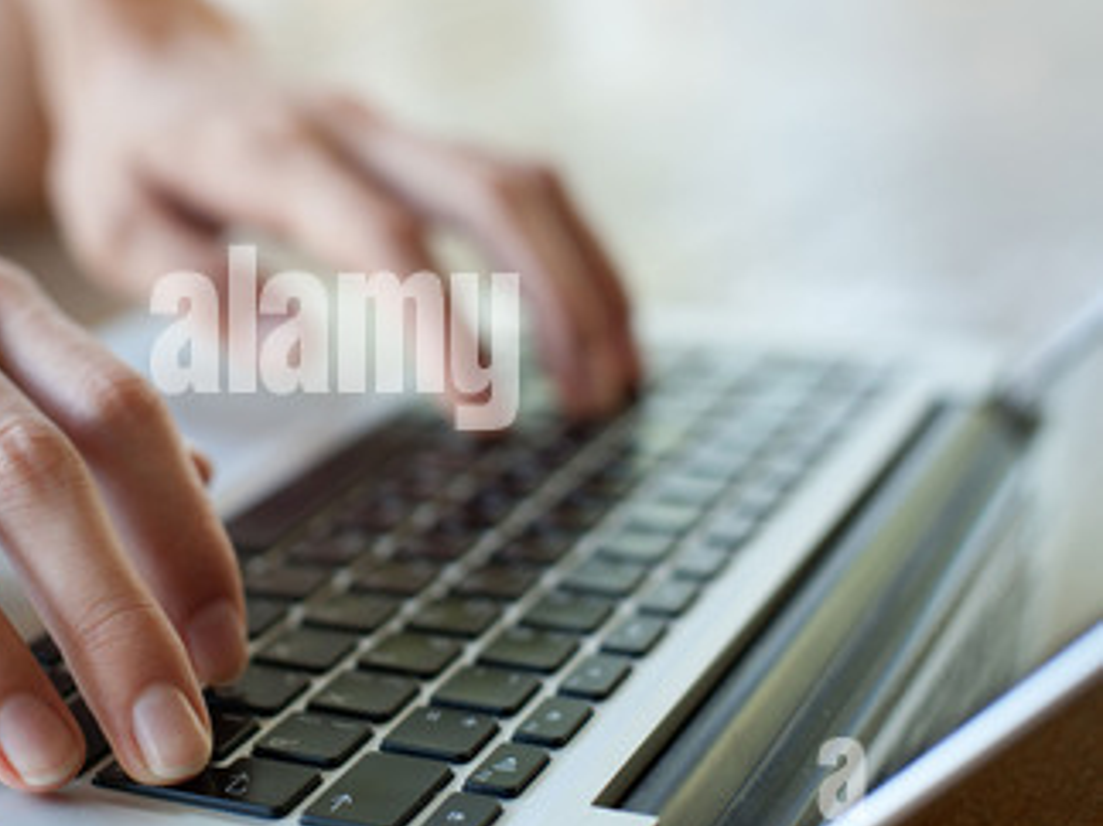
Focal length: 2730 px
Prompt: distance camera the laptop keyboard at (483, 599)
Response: 54.1 centimetres

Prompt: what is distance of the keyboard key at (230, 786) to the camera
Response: 46.3 centimetres

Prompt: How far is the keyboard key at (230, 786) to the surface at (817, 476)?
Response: 19.0 centimetres

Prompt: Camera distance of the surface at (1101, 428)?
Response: 61.0 centimetres

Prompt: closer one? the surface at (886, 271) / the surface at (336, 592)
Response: the surface at (336, 592)

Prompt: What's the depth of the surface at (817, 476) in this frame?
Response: 59.9 centimetres

